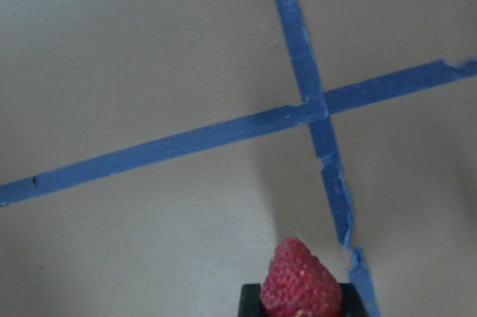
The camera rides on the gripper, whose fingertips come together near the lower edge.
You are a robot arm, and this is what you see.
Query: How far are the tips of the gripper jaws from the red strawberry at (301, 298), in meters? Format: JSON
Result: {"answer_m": 0.027}
